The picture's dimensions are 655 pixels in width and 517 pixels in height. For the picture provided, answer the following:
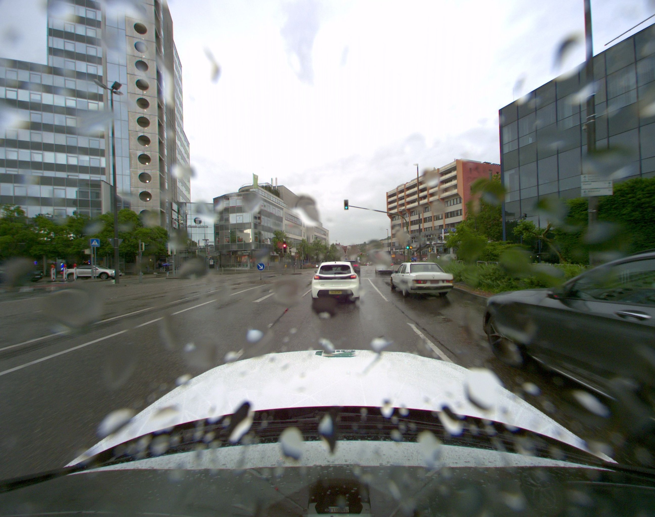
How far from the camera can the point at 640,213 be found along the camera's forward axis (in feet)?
27.6

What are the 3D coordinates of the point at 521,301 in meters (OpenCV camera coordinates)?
(2.48, 0.57, 3.20)

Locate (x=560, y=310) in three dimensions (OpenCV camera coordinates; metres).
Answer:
(2.48, 0.58, 2.66)

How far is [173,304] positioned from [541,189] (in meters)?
12.7

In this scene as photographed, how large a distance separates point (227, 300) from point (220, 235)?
197 feet

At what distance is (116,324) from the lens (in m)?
5.90

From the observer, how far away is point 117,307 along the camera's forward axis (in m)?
8.13

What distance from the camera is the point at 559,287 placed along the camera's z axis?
270 centimetres

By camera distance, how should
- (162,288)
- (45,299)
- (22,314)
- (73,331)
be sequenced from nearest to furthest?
(73,331)
(22,314)
(45,299)
(162,288)

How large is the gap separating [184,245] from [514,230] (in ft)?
210

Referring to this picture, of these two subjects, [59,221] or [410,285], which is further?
[59,221]

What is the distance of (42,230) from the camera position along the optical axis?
36124 mm

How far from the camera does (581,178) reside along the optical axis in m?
7.16

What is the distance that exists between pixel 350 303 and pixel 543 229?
15680 millimetres

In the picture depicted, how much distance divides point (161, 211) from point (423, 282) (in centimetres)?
5601

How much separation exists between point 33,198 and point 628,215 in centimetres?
6895

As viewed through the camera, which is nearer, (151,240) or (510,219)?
(510,219)

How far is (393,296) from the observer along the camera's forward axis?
31.4 feet

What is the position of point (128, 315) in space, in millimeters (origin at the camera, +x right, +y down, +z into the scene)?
(-5648, 1606, 6797)

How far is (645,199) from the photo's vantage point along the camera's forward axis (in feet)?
26.8

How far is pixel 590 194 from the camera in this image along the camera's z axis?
23.4 feet

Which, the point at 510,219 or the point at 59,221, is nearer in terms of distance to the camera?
the point at 510,219

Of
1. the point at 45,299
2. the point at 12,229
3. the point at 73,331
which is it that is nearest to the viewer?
the point at 73,331
